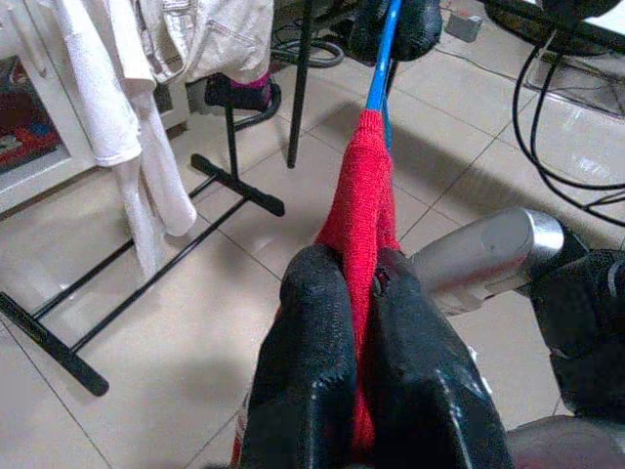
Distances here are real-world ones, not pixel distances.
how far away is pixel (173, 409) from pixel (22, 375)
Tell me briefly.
~329 mm
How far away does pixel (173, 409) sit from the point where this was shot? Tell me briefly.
I'd estimate 830 mm.
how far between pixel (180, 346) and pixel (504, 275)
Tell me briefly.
They're about 751 mm apart.
